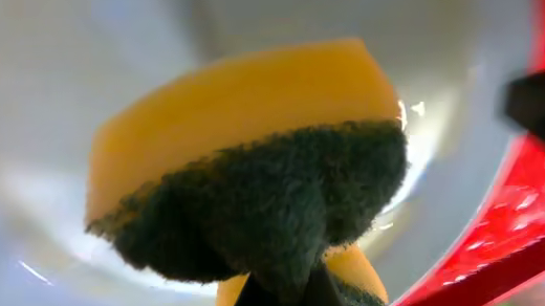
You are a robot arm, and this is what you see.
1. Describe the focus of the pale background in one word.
Blurry
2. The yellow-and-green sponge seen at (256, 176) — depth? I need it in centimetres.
6.7 cm.
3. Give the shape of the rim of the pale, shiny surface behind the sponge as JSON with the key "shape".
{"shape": "curved"}
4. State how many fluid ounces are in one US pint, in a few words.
16 US fluid ounces
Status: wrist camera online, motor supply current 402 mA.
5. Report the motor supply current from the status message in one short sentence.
The motor supply current is 402 mA.
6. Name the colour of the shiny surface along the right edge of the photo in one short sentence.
The shiny surface along the right edge is red.
